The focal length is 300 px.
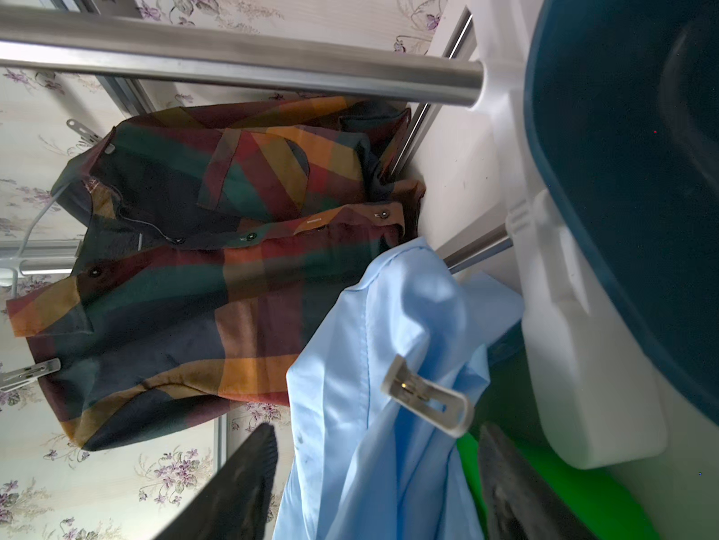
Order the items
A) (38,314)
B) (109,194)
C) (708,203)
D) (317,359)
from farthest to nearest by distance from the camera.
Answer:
1. (109,194)
2. (38,314)
3. (317,359)
4. (708,203)

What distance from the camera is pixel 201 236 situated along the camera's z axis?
386 mm

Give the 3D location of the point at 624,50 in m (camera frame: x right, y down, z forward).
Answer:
(0.110, -0.084, 0.119)

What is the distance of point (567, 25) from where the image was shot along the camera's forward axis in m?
0.116

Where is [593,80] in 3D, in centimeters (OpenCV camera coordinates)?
(9.8, -7.4, 12.2)

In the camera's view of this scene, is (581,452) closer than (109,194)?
Yes

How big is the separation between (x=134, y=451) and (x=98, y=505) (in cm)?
11.3

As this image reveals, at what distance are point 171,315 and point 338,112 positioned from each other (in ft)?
1.082

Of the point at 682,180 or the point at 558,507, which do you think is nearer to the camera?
the point at 558,507

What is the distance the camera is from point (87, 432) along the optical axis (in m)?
0.335

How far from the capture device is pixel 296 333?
1.124 feet

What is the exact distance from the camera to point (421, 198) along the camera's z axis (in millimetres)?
398

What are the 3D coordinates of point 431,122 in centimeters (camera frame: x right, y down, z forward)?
(8.7, -16.4, 35.9)

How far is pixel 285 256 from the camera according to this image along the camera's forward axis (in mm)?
378

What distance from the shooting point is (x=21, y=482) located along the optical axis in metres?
0.723

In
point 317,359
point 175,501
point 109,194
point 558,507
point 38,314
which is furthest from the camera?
point 175,501

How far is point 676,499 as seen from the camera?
0.429 ft

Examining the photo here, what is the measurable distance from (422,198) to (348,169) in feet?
0.343

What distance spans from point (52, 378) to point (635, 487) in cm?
50.8

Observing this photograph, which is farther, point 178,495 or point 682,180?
point 178,495

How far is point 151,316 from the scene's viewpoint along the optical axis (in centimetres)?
35.6

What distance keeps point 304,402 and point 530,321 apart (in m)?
0.146

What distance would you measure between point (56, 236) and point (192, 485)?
2.234ft
